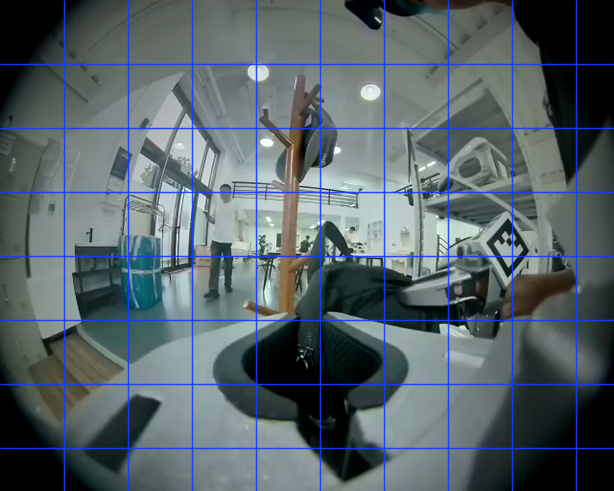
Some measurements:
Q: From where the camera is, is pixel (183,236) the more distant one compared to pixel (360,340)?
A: yes
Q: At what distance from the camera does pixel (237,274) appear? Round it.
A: 12 ft
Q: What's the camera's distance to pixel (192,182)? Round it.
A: 11 ft
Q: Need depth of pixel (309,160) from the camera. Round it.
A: 1 ft
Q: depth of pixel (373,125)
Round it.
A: 13 ft
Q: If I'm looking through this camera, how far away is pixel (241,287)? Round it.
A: 9 ft
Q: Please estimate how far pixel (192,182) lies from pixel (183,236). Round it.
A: 5 ft
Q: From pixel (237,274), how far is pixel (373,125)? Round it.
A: 21 ft
